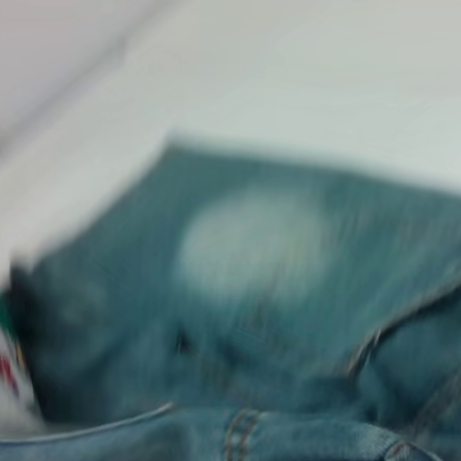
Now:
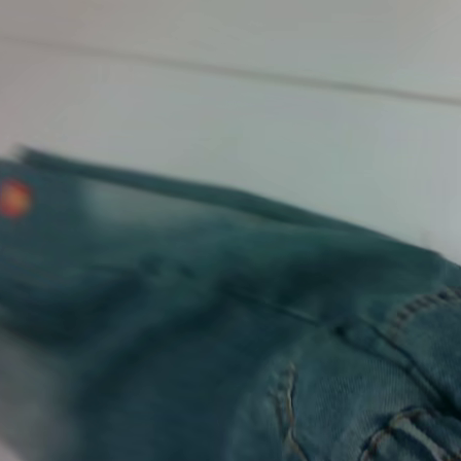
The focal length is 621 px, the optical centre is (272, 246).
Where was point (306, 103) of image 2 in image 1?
[399, 92]
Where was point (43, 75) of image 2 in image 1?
[177, 85]
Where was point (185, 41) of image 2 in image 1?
[299, 54]
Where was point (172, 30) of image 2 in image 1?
[289, 46]
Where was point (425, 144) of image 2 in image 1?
out of view
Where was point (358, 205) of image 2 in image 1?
[437, 164]
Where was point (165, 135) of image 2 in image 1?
[274, 122]
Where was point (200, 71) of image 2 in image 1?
[309, 75]
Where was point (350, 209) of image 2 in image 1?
[429, 168]
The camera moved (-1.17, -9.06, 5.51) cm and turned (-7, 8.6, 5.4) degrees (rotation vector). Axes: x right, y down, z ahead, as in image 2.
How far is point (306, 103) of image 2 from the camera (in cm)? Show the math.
Match in image 1: (399, 92)
Lens distortion: small
Without the rotation = (399, 92) rotated by (7, -8.6, -5.4) degrees = (288, 5)
Shift in y = 5 - 103 = -98 px
Pixels from centre = 5 - 246 = -241 px
Depth = (focal length × move down - pixels from centre × move ahead) / shift = (621 × (-9.06) - (-241) × 5.51) / (-98) = (-5626.26 - (-1327.91)) / (-98) = -4298.35 / (-98) = 43.9 cm
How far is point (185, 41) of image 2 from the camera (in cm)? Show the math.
Match in image 1: (299, 54)
Lens distortion: small
Without the rotation = (299, 54) rotated by (7, -8.6, -5.4) degrees = (182, -32)
Shift in y = -32 - 41 = -73 px
Pixels from centre = -32 - 246 = -278 px
Depth = (focal length × move down - pixels from centre × move ahead) / shift = (621 × (-9.06) - (-278) × 5.51) / (-73) = (-5626.26 - (-1531.78)) / (-73) = -4094.48 / (-73) = 56.1 cm
